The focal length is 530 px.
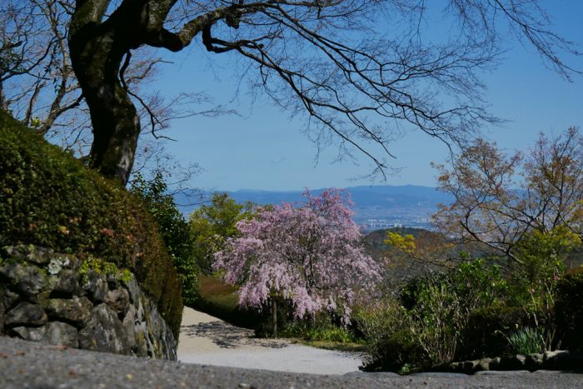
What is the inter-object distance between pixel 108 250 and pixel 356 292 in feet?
34.7

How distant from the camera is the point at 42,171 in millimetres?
5367

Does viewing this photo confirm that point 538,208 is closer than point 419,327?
No

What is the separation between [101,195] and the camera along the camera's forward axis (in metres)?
6.18

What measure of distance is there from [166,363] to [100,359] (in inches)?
19.9

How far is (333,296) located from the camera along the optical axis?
50.7 feet

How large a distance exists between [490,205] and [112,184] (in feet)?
45.2

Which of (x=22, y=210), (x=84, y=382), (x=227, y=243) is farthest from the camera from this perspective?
(x=227, y=243)

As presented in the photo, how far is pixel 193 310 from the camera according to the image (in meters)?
19.5

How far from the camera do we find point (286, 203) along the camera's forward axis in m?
16.1

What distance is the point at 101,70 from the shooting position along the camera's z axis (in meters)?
8.01

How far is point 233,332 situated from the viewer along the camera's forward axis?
622 inches

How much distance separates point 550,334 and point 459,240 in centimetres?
1110

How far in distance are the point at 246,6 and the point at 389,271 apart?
11.2 meters

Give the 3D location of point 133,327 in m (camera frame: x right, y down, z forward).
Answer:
(-1.92, 1.62, 6.42)

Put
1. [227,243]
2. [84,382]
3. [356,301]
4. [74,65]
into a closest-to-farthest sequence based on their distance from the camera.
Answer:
[84,382] < [74,65] < [356,301] < [227,243]

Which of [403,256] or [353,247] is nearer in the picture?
[353,247]

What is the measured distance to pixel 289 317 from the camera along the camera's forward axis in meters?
16.0

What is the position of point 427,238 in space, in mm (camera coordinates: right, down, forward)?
(5585, 1811, 21672)

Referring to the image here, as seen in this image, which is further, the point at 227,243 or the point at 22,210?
the point at 227,243

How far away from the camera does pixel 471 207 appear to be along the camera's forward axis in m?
17.0

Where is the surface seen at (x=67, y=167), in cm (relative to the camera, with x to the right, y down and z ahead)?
(-241, -29, 568)

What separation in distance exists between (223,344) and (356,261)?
14.7 feet
